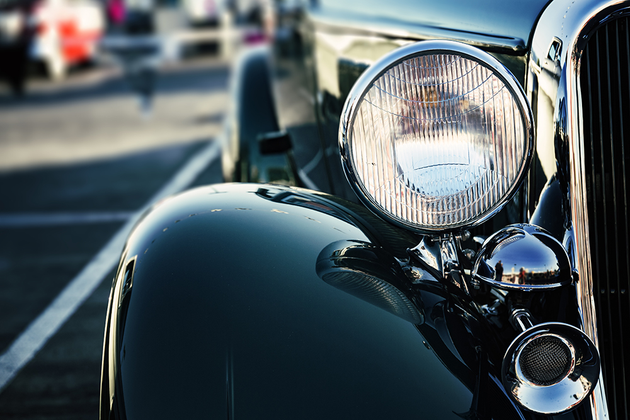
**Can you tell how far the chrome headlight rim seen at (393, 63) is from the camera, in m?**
Its depth is about 1.164 m.

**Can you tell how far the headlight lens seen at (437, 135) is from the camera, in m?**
Its depth is about 1.185 m.

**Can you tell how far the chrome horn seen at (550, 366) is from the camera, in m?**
Its depth is about 1.137 m.

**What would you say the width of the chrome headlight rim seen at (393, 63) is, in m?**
Approximately 0.239 m.

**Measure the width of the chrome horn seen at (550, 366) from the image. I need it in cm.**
It measures about 11.4 cm.

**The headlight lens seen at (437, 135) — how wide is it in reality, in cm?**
Around 23.8 cm, I'd say.

